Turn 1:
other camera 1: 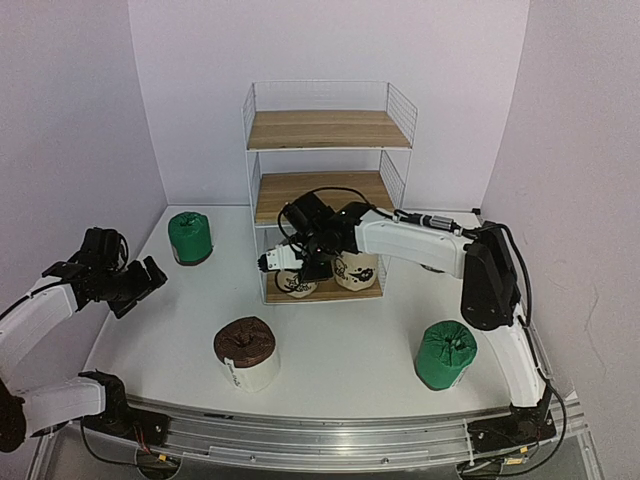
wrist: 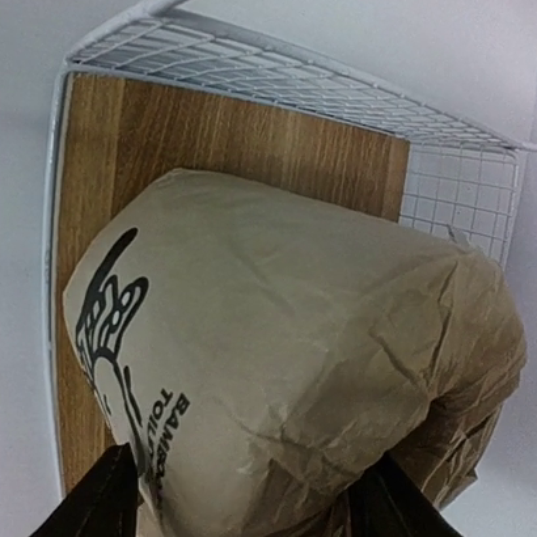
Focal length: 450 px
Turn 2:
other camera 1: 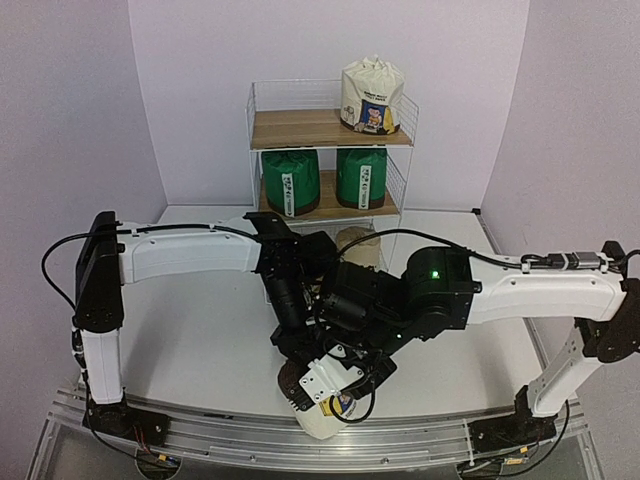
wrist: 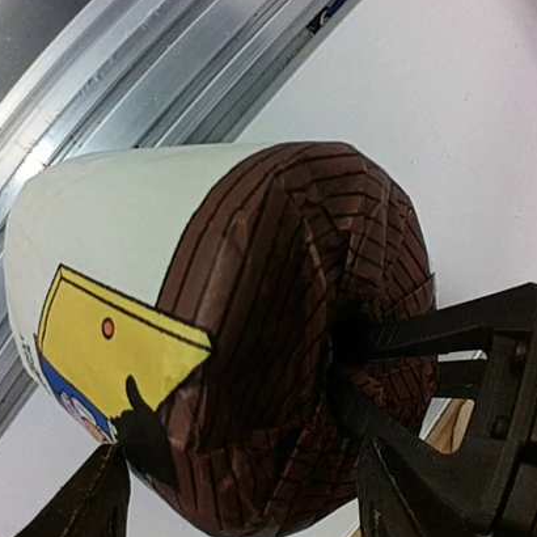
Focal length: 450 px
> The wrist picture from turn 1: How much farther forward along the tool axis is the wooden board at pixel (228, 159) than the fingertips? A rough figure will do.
0.12m.
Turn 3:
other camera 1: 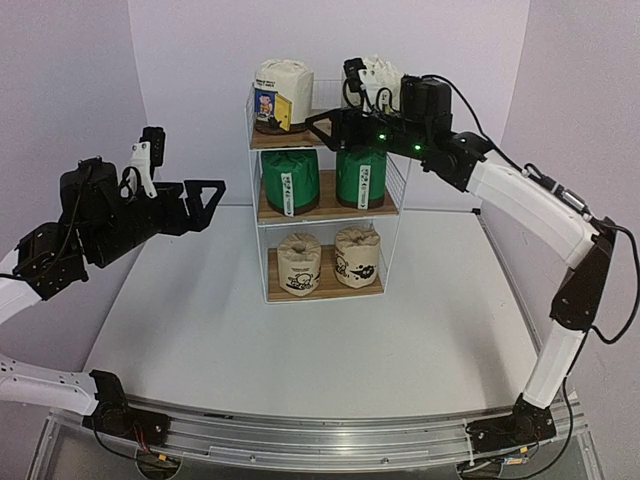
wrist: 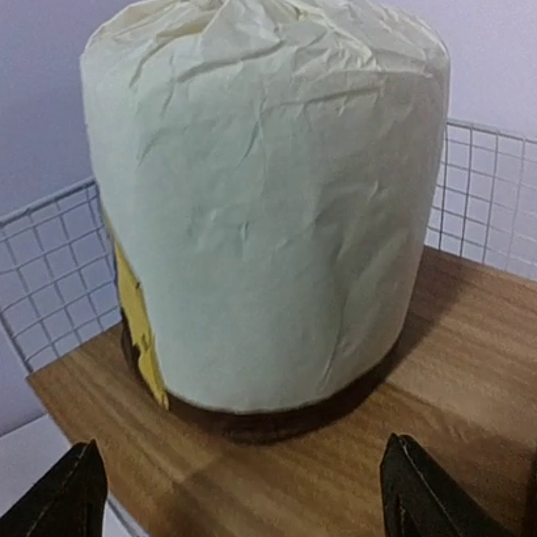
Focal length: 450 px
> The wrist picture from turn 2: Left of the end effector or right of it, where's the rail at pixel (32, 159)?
Left.
